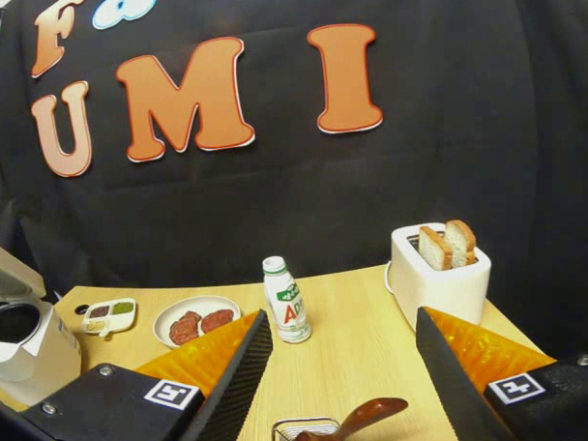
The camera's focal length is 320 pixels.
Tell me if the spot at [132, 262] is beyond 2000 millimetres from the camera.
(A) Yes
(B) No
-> B
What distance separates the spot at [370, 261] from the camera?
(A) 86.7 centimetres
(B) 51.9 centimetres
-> A
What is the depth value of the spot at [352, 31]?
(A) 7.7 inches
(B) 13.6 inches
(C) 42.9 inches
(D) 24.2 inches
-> D
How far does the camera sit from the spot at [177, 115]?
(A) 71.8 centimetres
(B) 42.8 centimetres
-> A
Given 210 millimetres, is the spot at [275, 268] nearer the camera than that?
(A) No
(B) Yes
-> A
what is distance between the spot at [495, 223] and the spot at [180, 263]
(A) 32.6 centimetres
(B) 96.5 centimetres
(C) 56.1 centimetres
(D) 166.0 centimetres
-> B
